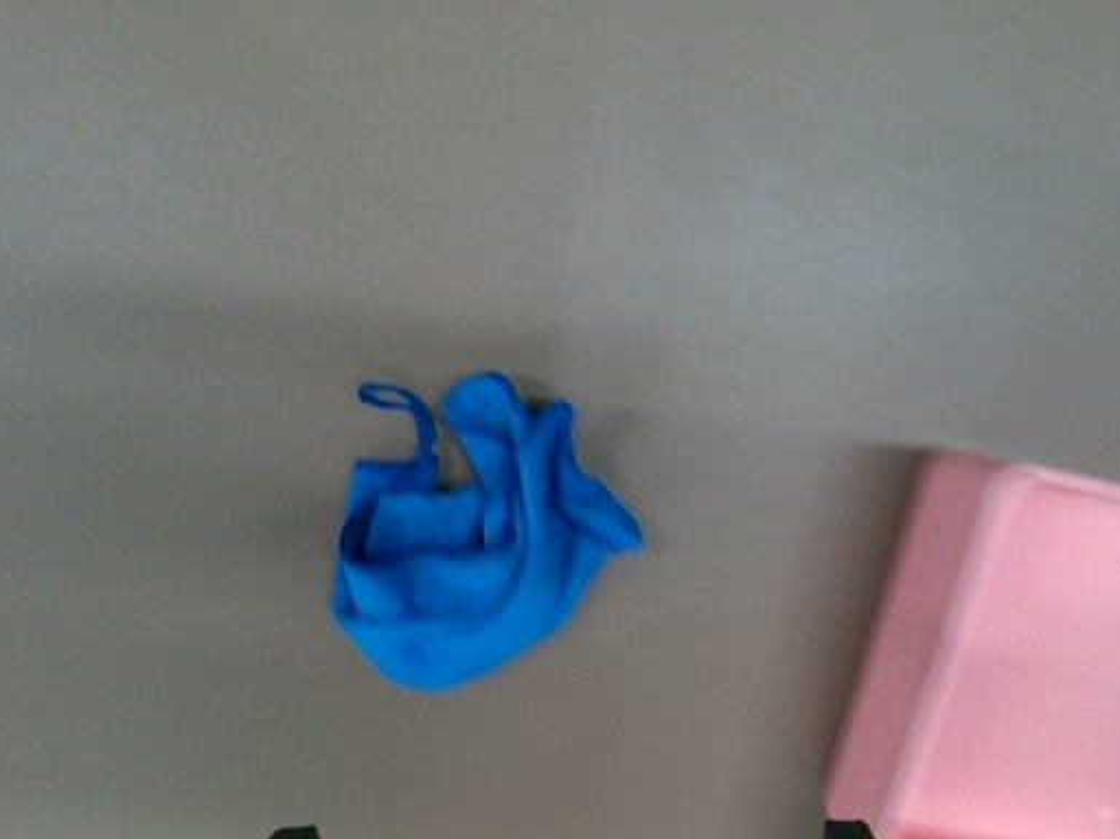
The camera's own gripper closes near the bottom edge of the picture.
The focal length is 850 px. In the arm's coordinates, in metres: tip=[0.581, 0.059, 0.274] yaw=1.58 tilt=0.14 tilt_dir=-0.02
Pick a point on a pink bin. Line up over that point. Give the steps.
Pink bin: pixel (1107, 702)
Going straight down, the gripper lands at: (603, 516)
Offset right in the picture ≈ 0.275 m
Offset up in the picture ≈ -0.115 m
Picture right, in the arm's axes = (cos(yaw), sin(yaw)) = (cos(1.58), sin(1.58)) = (-0.009, 1.000)
Picture up, in the arm's axes = (-sin(yaw), cos(yaw)) = (-1.000, -0.009)
Move = offset right × picture right + offset up × picture up = 0.275 × (-0.009, 1.000) + (-0.115) × (-1.000, -0.009) = (0.113, 0.276) m
New position = tip + move = (0.581, 0.059) + (0.113, 0.276) = (0.694, 0.335) m
Length of the move = √(0.113² + 0.276²) = 0.298 m
Lined up before moving (within 0.02 m)? 0.298 ≥ 0.02, so no
